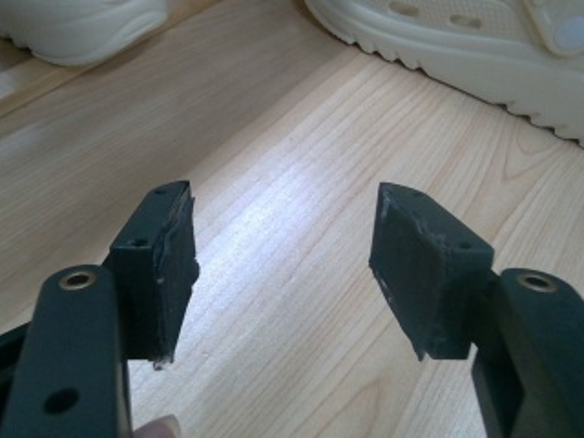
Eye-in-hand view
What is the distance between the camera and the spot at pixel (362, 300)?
It's about 179 millimeters away.
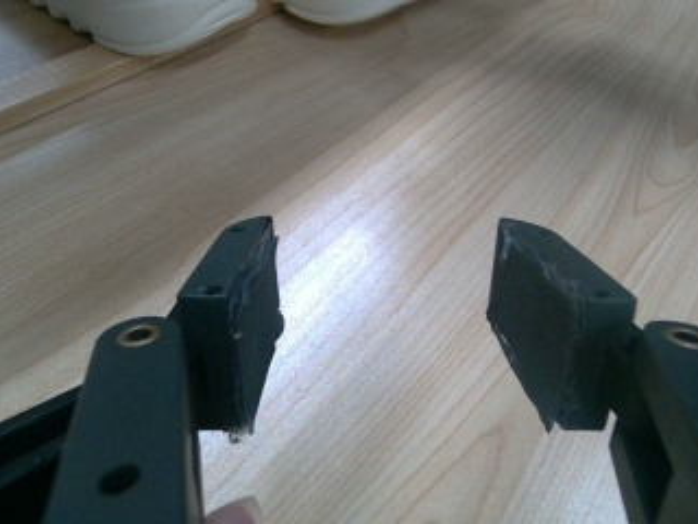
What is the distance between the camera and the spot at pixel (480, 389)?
It's about 170 millimeters away.
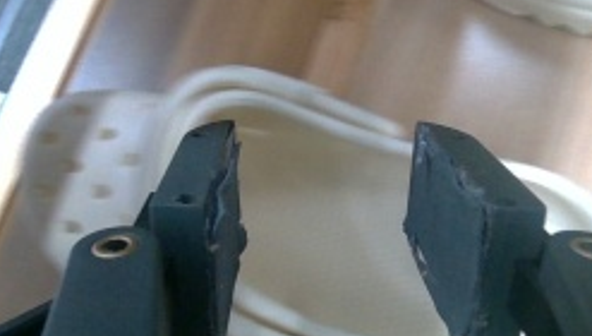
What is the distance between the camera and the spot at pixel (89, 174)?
It's about 227 millimeters away.
